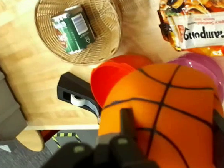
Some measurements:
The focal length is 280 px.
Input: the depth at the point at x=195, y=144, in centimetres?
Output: 14.3
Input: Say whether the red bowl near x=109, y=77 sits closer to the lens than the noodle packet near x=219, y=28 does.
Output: no
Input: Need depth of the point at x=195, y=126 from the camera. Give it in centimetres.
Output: 14.8
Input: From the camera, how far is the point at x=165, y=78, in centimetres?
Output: 17.0
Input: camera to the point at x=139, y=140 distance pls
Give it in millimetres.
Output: 143
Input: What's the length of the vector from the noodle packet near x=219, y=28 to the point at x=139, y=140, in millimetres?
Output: 308
